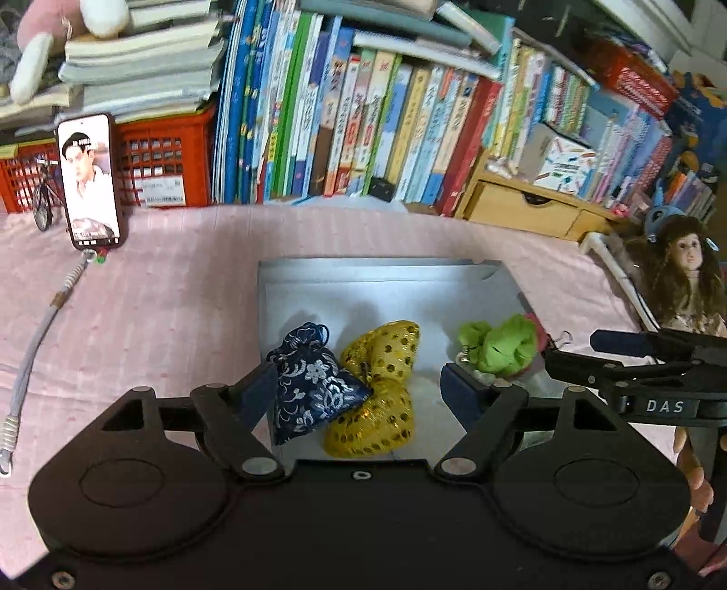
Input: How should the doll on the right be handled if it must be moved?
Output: Gently, supporting its body, without pulling its hair.
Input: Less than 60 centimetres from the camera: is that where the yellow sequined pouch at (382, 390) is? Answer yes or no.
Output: Yes
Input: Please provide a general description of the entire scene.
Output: A table covered with a pale pink cloth holds a shallow grey tray containing several small fabric items. Rows and stacks of books, plastic baskets and a small wooden drawer unit line the back, with a smartphone on the left and a doll on the right. Black gripper equipment occupies the foreground.
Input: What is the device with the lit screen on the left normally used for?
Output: It is normally used for making calls, sending messages and viewing digital content.
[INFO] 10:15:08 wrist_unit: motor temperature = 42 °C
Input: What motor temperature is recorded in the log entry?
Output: The recorded motor temperature is 42 °C.
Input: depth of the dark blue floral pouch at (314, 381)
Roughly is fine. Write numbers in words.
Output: Twenty-four centimetres
